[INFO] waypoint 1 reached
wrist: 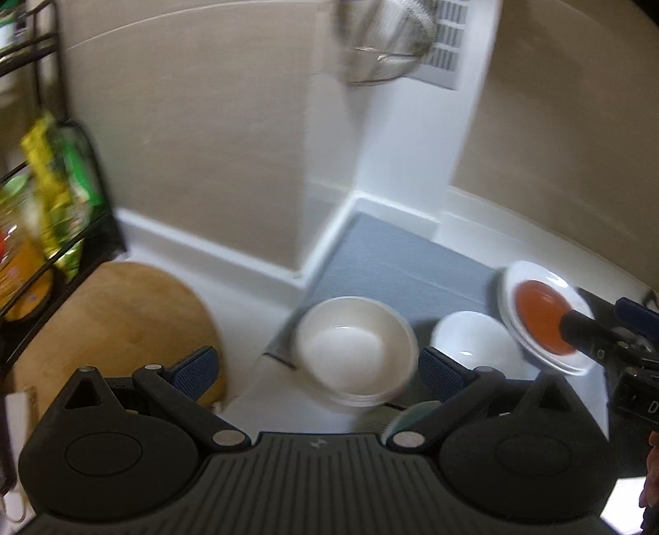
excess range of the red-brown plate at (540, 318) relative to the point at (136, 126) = 4 inches
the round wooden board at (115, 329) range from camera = 12 inches
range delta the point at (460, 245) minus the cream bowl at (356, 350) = 7 inches
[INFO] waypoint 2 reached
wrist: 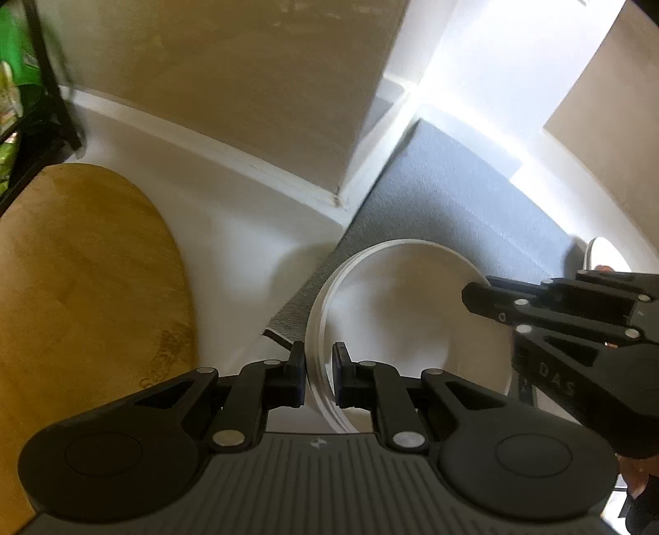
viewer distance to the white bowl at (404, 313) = 7 inches
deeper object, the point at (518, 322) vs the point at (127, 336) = the point at (127, 336)
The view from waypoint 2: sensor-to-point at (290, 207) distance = 8 inches
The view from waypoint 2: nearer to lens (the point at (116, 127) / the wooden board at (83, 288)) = the wooden board at (83, 288)
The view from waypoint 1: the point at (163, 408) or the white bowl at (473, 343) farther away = the white bowl at (473, 343)
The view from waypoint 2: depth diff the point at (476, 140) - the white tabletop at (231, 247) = 3 inches
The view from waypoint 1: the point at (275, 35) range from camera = 7 inches
